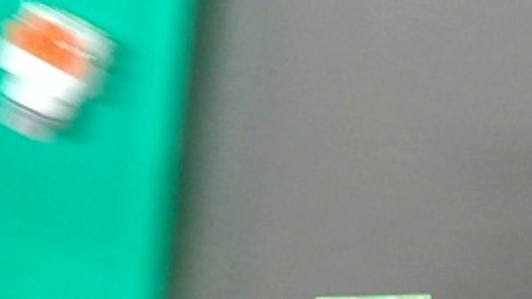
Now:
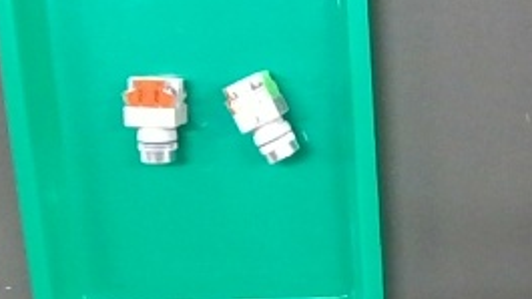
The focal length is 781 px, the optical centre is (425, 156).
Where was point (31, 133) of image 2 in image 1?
out of view
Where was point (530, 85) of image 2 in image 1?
[408, 111]
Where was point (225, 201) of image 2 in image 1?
out of view
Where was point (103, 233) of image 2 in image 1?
out of view
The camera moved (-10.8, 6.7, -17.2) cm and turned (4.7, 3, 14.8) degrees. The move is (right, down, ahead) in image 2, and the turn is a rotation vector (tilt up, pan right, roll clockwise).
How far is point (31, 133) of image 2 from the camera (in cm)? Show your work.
Match in image 1: out of view, so can't triangulate
Estimated depth ≈ 56.0 cm
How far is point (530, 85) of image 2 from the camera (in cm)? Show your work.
Match in image 1: (408, 111)
Lens distortion: small
With the camera's turn undone = (408, 111) rotated by (-4.7, -3, -14.8) degrees = (365, 185)
Shift in x = 365 - 530 = -165 px
Pixels from centre = 365 - 425 = -60 px
Depth = (focal length · move right - pixels from centre · move ahead) / shift = (781 · (-10.8) - (-60) · (-17.2)) / (-165) = (-8434.8 - 1032) / (-165) = -9466.8 / (-165) = 57.4 cm
